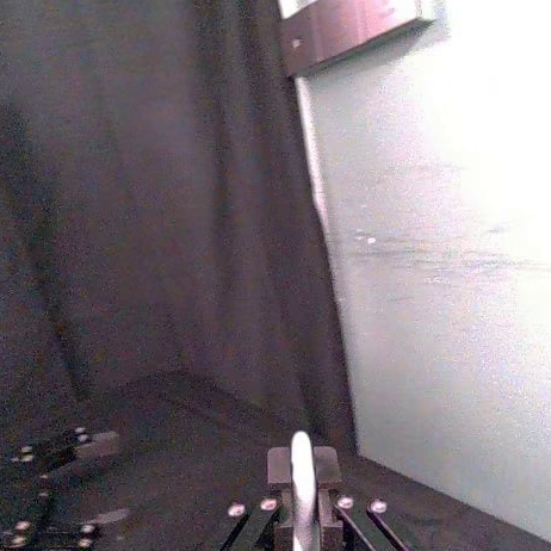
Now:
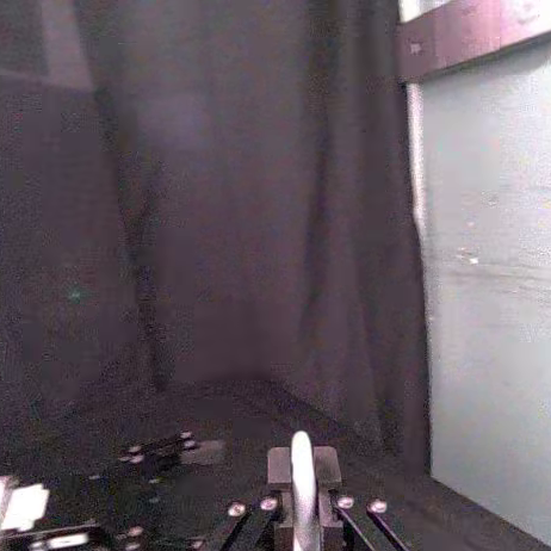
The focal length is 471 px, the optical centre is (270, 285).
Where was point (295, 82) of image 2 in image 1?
[185, 82]
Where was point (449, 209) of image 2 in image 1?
[344, 194]
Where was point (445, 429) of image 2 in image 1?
[366, 404]
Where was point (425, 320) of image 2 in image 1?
[335, 301]
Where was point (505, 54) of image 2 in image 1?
[372, 46]
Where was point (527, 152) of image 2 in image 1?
[403, 134]
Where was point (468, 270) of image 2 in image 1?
[367, 249]
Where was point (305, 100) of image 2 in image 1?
[198, 99]
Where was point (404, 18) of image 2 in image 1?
[284, 15]
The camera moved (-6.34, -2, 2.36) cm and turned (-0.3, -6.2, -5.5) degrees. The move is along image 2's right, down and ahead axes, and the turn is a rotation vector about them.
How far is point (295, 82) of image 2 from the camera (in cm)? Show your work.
Match in image 1: (185, 82)
Lens distortion: small
With the camera's turn undone = (185, 82) rotated by (0.3, 6.2, 5.5) degrees = (256, 77)
Parallax in x = 256 − 295 = -39 px
Pixels from centre = 256 − 270 = -14 px
Depth = (focal length × move right − pixels from centre × move ahead) ÷ parallax = (471 × (-6.34) − (-14) × 2.36) ÷ (-39) = (-2986.14 − (-33.04)) ÷ (-39) = -2953.1 ÷ (-39) = 75.7 cm
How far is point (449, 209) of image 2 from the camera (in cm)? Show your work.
Match in image 1: (344, 194)
Lens distortion: small
With the camera's turn undone = (344, 194) rotated by (0.3, 6.2, 5.5) degrees = (406, 199)
Parallax in x = 406 − 449 = -43 px
Pixels from centre = 406 − 270 = 136 px
Depth = (focal length × move right − pixels from centre × move ahead) ÷ parallax = (471 × (-6.34) − 136 × 2.36) ÷ (-43) = (-2986.14 − 320.96) ÷ (-43) = -3307.1 ÷ (-43) = 76.9 cm
